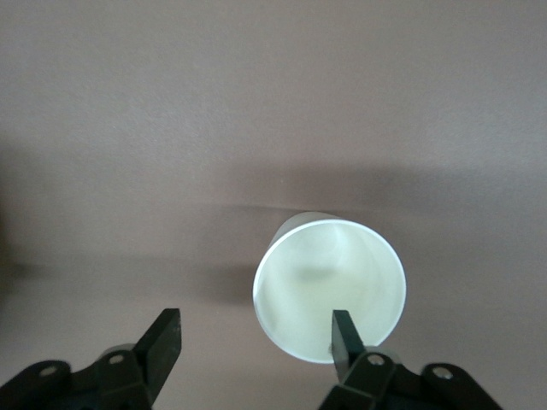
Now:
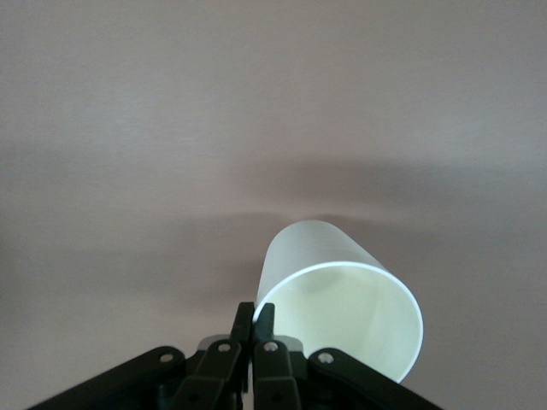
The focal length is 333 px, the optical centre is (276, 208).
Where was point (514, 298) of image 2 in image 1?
out of view
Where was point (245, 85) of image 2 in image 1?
[331, 53]
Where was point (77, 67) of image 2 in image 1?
[155, 31]
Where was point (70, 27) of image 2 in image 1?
out of view
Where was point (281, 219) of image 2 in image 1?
[362, 196]
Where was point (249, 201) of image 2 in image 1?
[330, 176]
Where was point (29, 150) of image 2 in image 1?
[100, 119]
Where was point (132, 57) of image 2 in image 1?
[213, 21]
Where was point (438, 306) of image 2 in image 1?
[521, 292]
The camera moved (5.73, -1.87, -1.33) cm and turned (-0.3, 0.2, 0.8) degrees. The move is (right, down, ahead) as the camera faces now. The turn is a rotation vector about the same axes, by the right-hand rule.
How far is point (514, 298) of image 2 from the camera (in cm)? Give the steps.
Same point in image 1: out of view, so can't triangulate
Depth by eye ≈ 27.0 cm
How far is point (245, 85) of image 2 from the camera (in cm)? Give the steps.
Same point in image 1: (331, 53)
Lens distortion: small
With the camera's turn undone = (331, 53) rotated by (0.3, -0.2, -0.8) degrees = (328, 50)
Disparity in x = 328 − 245 = 83 px
Pixels from centre = 328 − 276 = 52 px
Depth = (focal length × move right − pixels from centre × move ahead) / disparity = (333 × 5.73 − 52 × (-1.33)) / 83 = (1908.09 − (-69.16)) / 83 = 1977.25 / 83 = 23.8 cm
